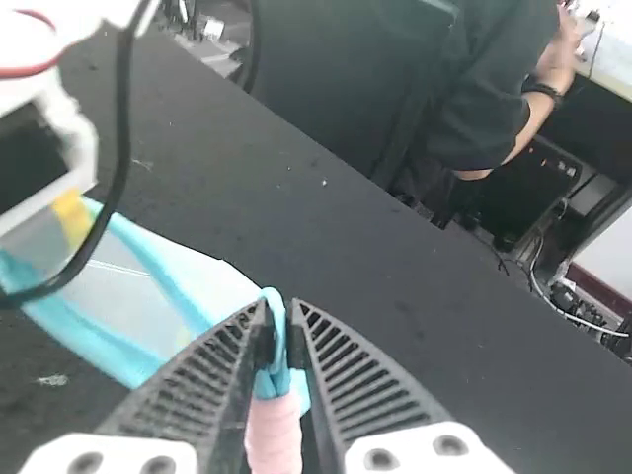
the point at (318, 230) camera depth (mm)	423
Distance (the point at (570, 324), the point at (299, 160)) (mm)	316
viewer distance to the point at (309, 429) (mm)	299
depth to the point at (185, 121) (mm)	476
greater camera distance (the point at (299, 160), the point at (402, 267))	point at (299, 160)
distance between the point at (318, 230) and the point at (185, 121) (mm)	190
